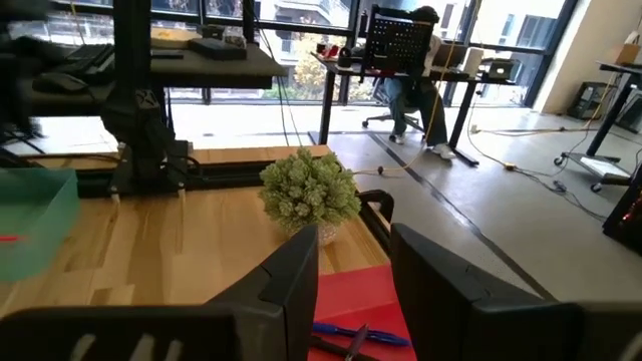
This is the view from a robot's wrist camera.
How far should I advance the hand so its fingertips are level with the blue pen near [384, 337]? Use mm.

Looks like 198 mm.

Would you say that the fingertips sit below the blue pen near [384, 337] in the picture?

No.

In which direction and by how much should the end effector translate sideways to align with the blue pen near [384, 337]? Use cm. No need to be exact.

Roughly 6 cm to the right.

